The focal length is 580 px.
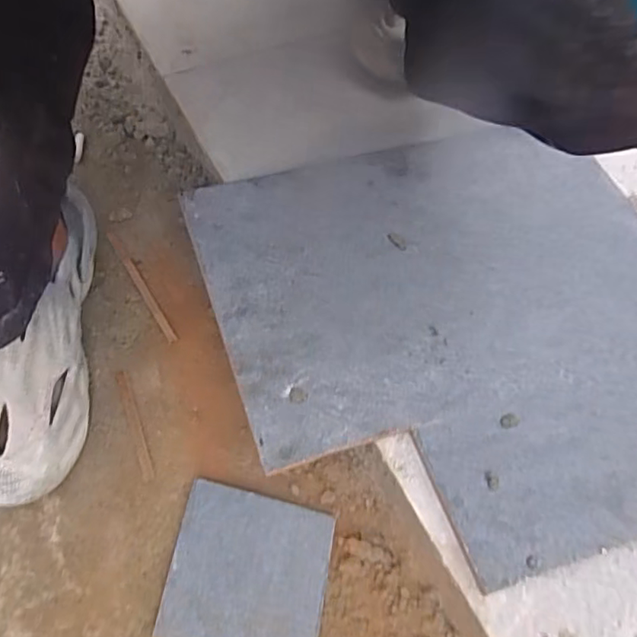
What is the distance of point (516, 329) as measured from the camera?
0.486 m

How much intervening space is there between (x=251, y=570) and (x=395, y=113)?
1.453 ft

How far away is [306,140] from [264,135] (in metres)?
0.042

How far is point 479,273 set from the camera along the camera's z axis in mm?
504

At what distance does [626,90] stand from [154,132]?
43.7cm

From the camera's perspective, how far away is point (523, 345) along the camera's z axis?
47.9 cm

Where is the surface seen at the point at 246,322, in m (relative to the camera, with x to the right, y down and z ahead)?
(-0.061, 0.001, 0.449)

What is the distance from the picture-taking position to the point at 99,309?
1.648 feet

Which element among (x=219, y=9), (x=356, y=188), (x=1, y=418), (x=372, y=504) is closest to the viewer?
(x=1, y=418)

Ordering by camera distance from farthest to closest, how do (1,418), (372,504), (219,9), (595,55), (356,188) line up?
(219,9), (356,188), (372,504), (1,418), (595,55)

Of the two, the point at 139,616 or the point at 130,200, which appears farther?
the point at 130,200

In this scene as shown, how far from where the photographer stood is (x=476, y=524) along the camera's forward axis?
41.0 centimetres

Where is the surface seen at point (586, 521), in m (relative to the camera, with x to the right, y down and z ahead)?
(0.172, 0.133, 0.422)

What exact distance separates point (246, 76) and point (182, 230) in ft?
0.639

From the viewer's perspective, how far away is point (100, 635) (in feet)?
1.272

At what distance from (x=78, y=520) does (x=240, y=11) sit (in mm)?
583

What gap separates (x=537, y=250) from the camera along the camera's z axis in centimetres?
52.6

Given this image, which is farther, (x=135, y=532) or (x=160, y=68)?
(x=160, y=68)

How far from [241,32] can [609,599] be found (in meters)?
0.629

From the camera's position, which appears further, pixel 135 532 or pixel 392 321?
pixel 392 321

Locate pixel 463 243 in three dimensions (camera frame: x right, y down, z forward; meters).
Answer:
(0.118, -0.067, 0.515)

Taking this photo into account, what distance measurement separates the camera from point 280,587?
1.365ft

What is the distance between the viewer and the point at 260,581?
0.415m
